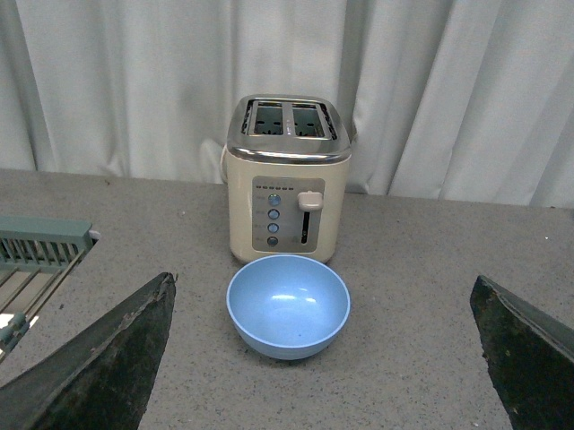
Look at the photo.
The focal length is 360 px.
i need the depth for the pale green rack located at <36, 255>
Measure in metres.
Somewhere near 0.576 m.
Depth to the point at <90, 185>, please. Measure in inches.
The camera is 26.9 in from the point at <90, 185>.
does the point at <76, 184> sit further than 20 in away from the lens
yes
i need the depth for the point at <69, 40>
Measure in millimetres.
It's roughly 569 mm from the lens.
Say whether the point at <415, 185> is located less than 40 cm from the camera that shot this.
no
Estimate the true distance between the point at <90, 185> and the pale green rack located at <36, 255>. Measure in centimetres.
16.7 cm
